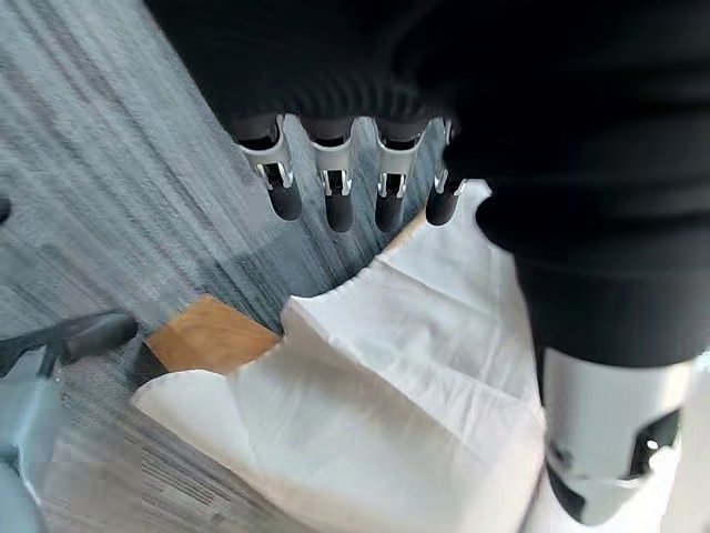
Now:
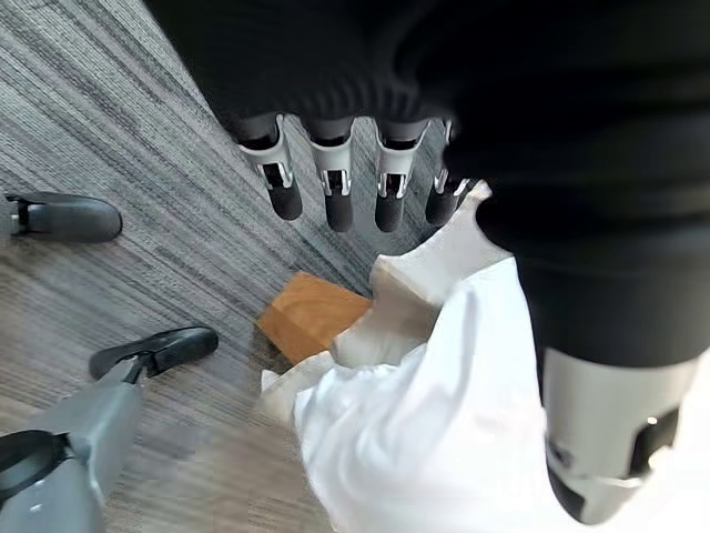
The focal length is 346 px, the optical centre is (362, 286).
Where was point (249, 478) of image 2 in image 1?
[99, 515]
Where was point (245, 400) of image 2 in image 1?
[113, 425]
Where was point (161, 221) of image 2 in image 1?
[57, 217]
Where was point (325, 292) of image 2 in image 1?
[231, 320]
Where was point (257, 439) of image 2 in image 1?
[118, 471]
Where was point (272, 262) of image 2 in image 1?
[176, 280]
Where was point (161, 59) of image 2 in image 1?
[99, 59]
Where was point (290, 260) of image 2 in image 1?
[196, 281]
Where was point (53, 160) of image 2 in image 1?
out of view
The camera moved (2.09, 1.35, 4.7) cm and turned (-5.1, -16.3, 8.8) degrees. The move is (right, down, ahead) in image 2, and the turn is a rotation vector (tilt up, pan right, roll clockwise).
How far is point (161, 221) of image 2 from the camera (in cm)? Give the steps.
In image 1: (57, 217)
Lens distortion: small
Without the rotation = (57, 217) rotated by (5.1, 16.3, -8.8) degrees = (189, 233)
Shift in x = 189 − 161 = 28 px
Pixels from centre = 189 − 362 = -173 px
Depth = (focal length × move right − pixels from centre × move ahead) ÷ shift = (346 × 2.09 − (-173) × 4.7) ÷ 28 = (723.14 − (-813.1)) ÷ 28 = 1536.24 ÷ 28 = 54.9 cm
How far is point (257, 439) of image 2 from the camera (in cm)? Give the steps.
In image 1: (118, 471)
Lens distortion: small
Without the rotation = (118, 471) rotated by (5.1, 16.3, -8.8) degrees = (272, 435)
Shift in x = 272 − 257 = 15 px
Pixels from centre = 272 − 362 = -90 px
Depth = (focal length × move right − pixels from centre × move ahead) ÷ shift = (346 × 2.09 − (-90) × 4.7) ÷ 15 = (723.14 − (-423)) ÷ 15 = 1146.14 ÷ 15 = 76.4 cm
